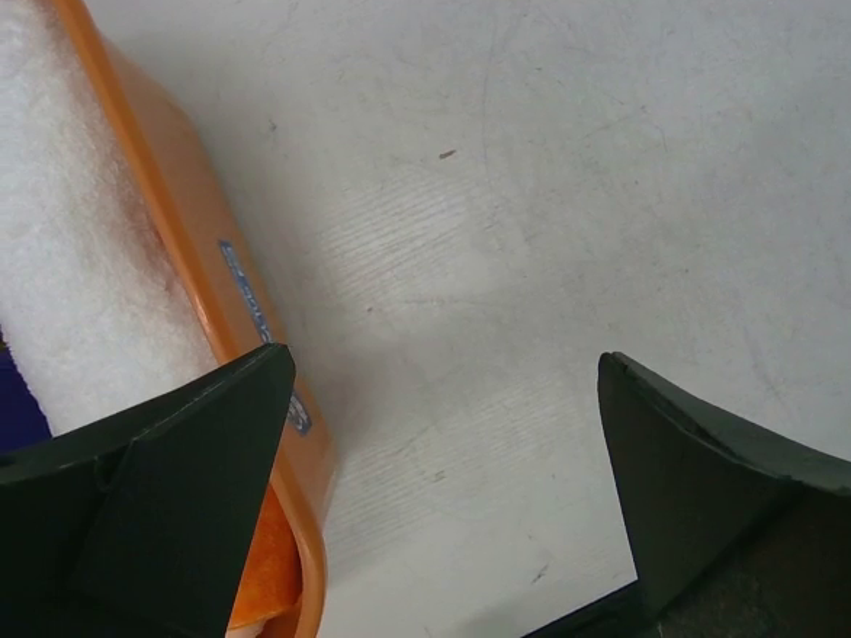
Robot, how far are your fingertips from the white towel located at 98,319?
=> Approximately 6.9 inches.
